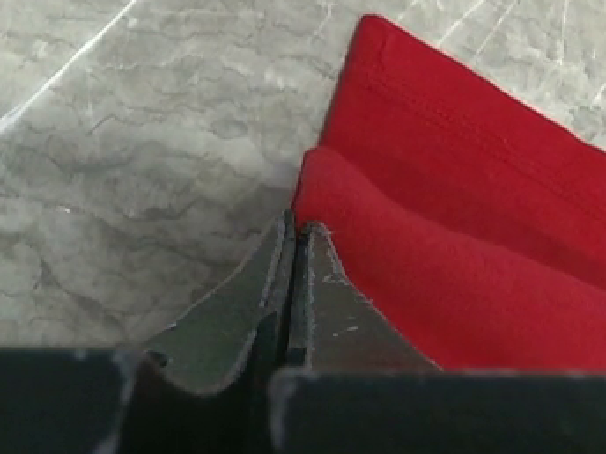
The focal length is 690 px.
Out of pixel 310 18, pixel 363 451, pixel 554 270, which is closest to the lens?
pixel 363 451

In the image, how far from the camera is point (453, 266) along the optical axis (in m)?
0.239

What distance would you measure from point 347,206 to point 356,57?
0.165 feet

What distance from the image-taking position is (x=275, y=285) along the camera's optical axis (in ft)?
0.347

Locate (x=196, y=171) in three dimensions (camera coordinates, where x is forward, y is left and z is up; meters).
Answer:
(0.207, 0.032, 0.017)

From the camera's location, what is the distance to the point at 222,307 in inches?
3.83

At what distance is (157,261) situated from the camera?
204 mm

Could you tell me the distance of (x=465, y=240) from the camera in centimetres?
24.4

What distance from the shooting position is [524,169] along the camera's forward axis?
0.835 feet

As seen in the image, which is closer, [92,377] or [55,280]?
[92,377]

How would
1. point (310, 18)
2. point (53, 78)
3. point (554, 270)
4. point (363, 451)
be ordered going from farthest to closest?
point (554, 270) → point (310, 18) → point (53, 78) → point (363, 451)

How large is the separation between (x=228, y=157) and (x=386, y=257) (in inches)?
2.46

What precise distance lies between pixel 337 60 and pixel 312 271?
5.08 inches

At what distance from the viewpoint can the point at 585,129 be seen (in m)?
0.268

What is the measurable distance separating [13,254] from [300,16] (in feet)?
0.365

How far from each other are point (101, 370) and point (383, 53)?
20.9 cm

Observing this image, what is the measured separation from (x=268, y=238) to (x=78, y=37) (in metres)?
0.100

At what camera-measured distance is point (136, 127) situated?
0.199 meters

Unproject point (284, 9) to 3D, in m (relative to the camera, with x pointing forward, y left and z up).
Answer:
(0.216, 0.006, 0.070)

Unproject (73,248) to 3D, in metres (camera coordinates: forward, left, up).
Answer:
(0.194, 0.063, -0.006)

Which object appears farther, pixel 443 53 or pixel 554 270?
pixel 554 270

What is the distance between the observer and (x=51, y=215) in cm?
19.2

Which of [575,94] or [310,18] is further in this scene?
[575,94]
